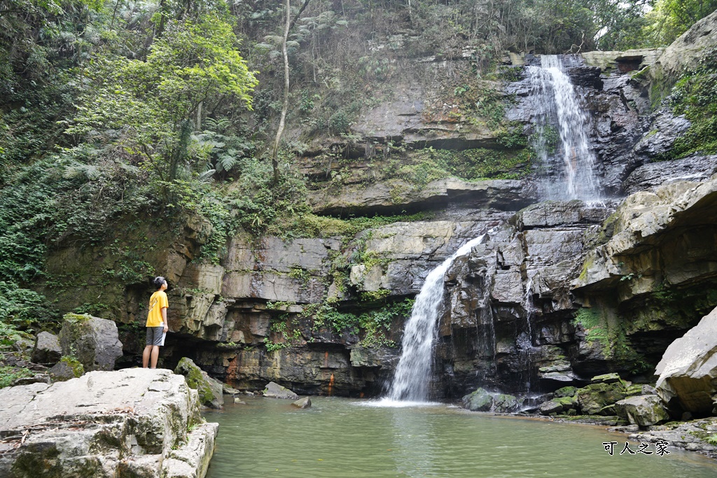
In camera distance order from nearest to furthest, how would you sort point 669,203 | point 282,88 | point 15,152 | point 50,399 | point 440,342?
point 50,399, point 669,203, point 440,342, point 15,152, point 282,88

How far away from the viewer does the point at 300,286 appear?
15008 mm

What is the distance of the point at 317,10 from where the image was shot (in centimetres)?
2356

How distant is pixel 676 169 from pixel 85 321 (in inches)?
644

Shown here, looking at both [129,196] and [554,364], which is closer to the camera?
[554,364]

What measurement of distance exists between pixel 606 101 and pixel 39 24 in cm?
2287

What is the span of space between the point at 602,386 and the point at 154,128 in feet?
43.2

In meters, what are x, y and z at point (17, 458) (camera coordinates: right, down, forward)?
(-2.25, 1.45, 2.89)

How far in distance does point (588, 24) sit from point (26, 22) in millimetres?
24112

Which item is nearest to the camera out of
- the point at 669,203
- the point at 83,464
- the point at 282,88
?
the point at 83,464

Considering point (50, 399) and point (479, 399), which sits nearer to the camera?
point (50, 399)

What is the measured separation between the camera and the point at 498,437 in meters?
7.05

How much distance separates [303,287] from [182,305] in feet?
12.8

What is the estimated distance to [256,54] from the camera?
2250 cm

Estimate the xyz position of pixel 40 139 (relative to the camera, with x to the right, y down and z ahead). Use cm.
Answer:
(-1196, -374, 1648)

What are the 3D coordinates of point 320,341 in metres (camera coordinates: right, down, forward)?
(-1.22, 3.30, 14.08)

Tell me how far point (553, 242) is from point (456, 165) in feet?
23.7

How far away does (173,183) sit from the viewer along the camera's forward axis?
13.2m

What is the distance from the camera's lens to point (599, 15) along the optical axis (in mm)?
21547

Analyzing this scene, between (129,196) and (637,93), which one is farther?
(637,93)

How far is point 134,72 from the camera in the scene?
1316 centimetres

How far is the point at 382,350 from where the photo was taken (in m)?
13.3

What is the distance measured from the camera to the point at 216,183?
17828mm
